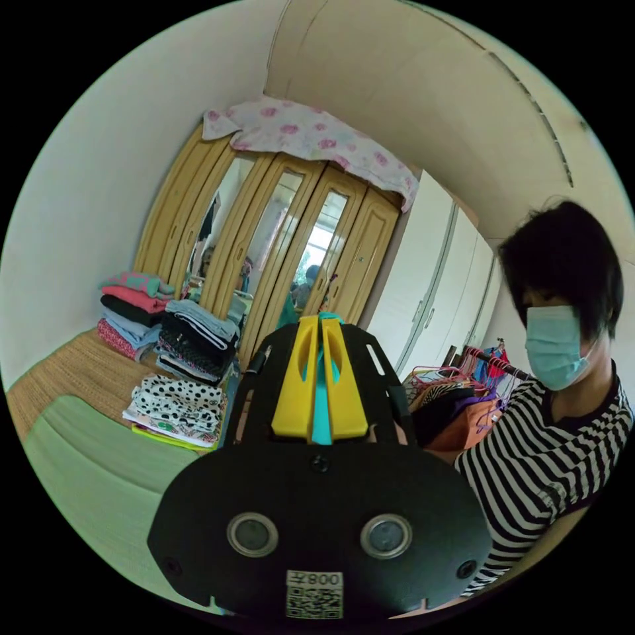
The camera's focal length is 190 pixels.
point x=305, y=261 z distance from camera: 4.1 ft
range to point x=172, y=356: 3.0 ft
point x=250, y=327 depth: 4.4 ft
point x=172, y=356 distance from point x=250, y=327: 2.0 ft
